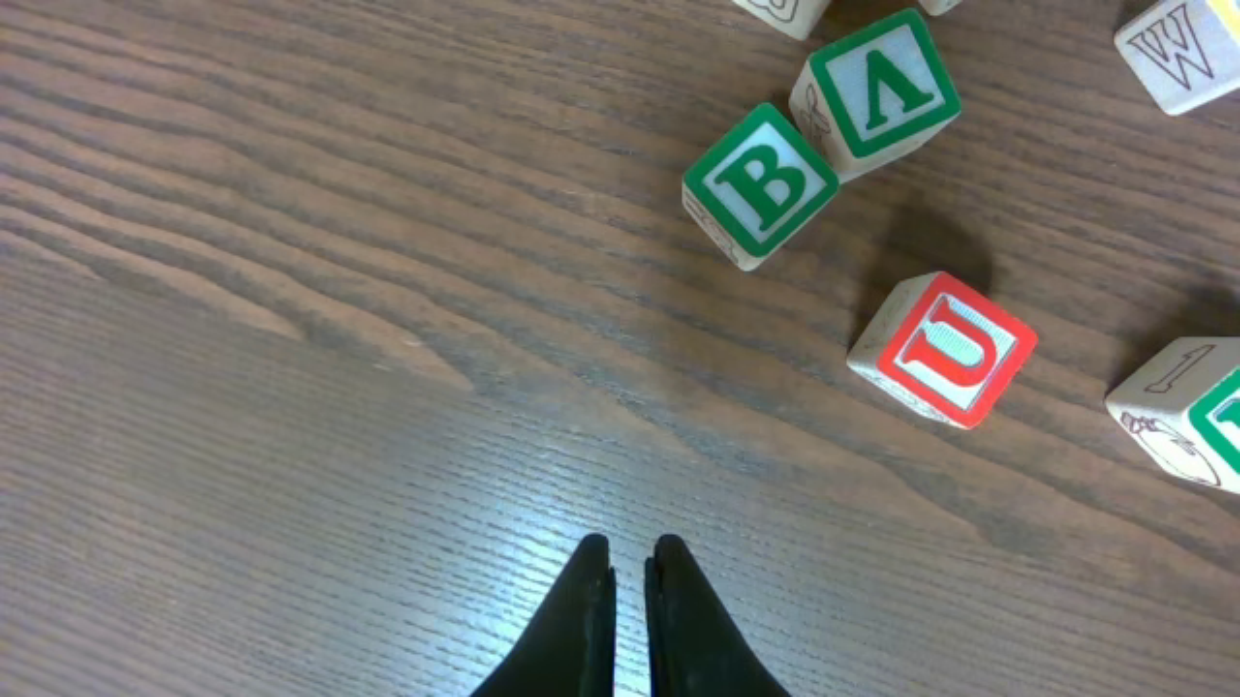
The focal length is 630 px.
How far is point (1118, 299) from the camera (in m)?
0.182
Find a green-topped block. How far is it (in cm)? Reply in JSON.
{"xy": [876, 99], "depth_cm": 15.8}
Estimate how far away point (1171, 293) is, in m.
0.181
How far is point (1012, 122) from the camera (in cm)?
18.4
